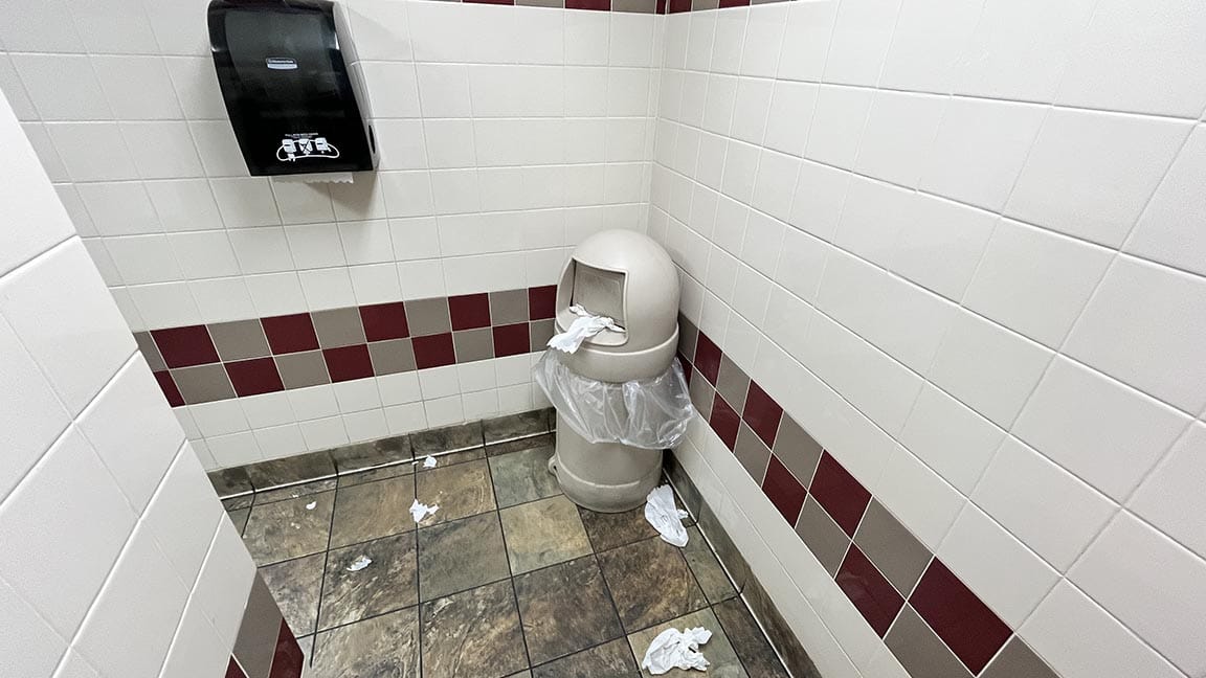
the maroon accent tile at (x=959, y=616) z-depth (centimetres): 73
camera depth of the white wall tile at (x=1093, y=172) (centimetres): 57
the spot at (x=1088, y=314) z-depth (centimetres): 58
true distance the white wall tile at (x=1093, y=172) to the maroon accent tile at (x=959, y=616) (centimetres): 53
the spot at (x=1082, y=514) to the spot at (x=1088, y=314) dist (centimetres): 21
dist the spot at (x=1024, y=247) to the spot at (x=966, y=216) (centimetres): 7
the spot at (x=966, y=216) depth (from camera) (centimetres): 66
